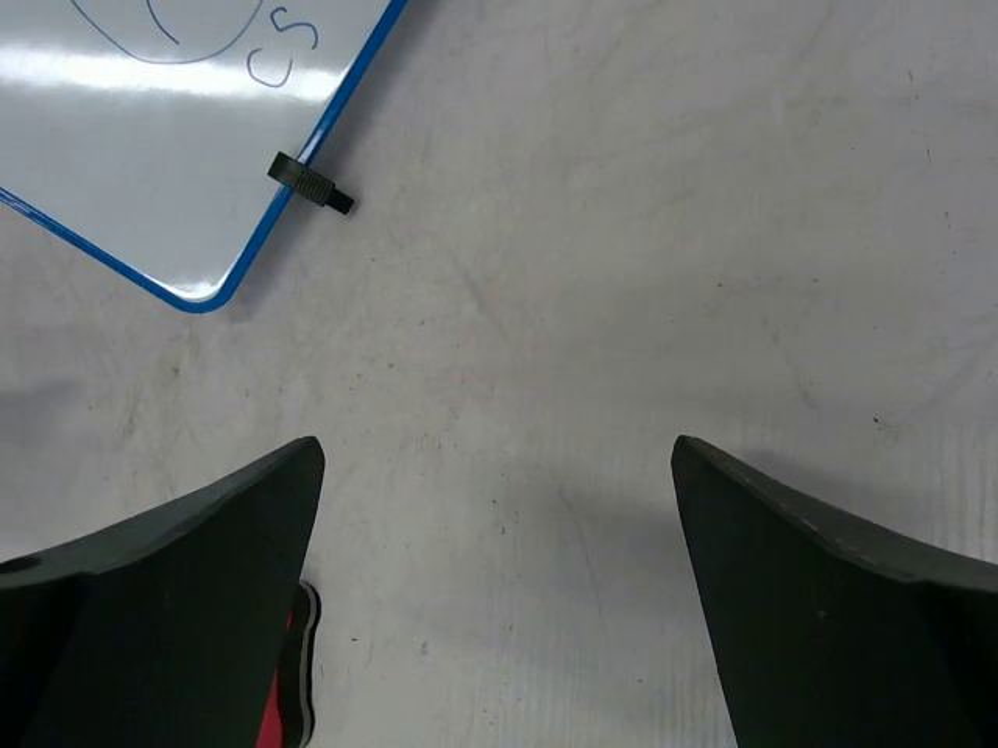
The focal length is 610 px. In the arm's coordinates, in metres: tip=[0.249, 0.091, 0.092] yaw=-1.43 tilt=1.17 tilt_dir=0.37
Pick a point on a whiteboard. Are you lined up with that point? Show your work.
Whiteboard: at (150, 112)
Spot straight below the gripper: (610, 477)
Gap right in the image ≈ -0.199 m
Gap up in the image ≈ 0.180 m
Image right, in the arm's axes = (cos(yaw), sin(yaw)) = (cos(-1.43), sin(-1.43)) = (0.140, -0.990)
Image up, in the arm's axes = (-sin(yaw), cos(yaw)) = (0.990, 0.140)
Move = gap right × image right + gap up × image up = -0.199 × (0.140, -0.990) + 0.180 × (0.990, 0.140) = (0.150, 0.222) m
Goal = tip + move = (0.249, 0.091) + (0.150, 0.222) = (0.399, 0.313) m
Distance to move = √(0.150² + 0.222²) = 0.268 m
Lined up (within 0.02 m)? 0.268 ≥ 0.02, so no
